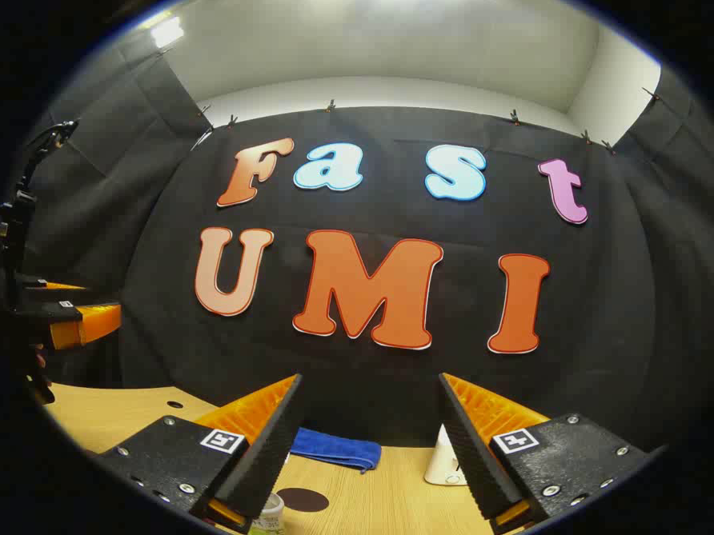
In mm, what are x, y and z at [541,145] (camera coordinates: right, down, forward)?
(618, -472, 598)

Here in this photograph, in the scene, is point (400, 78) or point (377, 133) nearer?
point (377, 133)

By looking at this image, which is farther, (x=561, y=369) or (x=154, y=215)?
(x=154, y=215)

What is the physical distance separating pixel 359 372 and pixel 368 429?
6.27 inches

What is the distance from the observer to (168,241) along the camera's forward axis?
64.4 cm

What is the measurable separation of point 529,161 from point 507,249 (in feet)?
1.242

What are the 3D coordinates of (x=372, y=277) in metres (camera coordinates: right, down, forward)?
(0.032, 0.024, 0.520)

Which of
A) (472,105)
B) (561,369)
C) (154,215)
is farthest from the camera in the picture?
(472,105)

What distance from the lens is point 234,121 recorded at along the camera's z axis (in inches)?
32.35

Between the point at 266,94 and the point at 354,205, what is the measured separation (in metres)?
1.965

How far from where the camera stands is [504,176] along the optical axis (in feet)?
1.861

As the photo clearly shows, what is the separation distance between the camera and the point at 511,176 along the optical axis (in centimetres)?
56.6

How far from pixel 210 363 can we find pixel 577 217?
1079 mm

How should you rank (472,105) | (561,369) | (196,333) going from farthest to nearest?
(472,105), (196,333), (561,369)

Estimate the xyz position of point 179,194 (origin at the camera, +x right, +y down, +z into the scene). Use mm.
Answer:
(-618, -283, 691)

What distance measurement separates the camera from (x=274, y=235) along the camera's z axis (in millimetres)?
597

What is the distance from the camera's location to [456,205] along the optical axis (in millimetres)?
554

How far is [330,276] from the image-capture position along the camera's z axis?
536mm

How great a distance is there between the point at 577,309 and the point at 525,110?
2505 millimetres

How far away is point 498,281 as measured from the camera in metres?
0.481

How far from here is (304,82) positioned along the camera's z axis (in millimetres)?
1610

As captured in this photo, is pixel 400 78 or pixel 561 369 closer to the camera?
pixel 561 369

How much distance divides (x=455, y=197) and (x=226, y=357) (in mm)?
709
